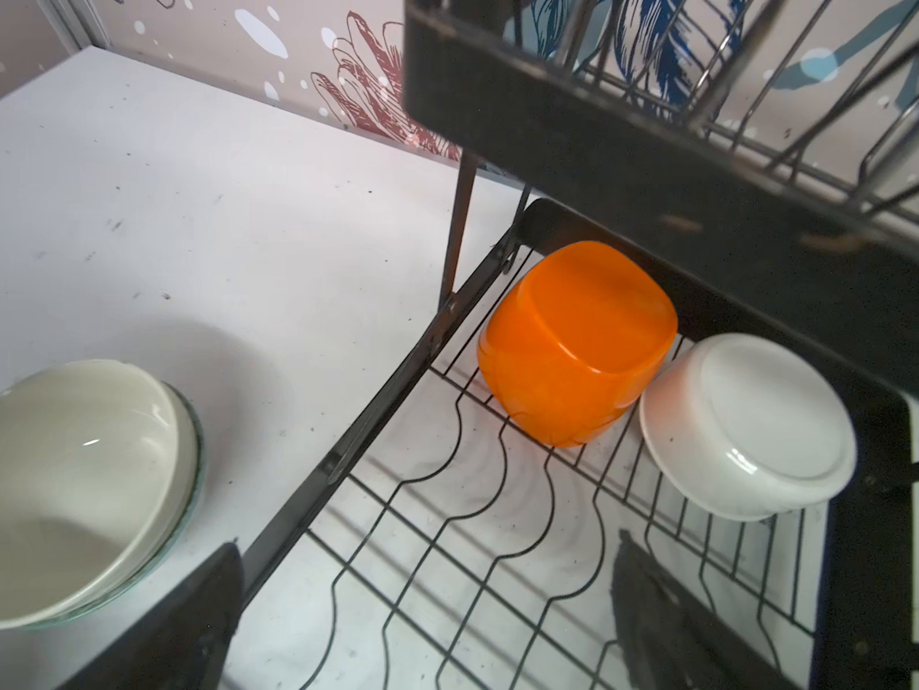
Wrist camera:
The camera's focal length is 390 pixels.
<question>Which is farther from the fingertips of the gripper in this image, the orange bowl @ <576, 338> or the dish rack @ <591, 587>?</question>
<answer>The dish rack</answer>
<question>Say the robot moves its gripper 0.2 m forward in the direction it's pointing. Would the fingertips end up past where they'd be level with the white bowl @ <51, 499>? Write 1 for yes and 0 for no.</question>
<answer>1</answer>
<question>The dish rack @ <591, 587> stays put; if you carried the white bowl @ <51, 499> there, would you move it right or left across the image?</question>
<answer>Right</answer>
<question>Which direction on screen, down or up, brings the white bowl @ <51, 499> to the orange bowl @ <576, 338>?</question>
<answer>Up</answer>
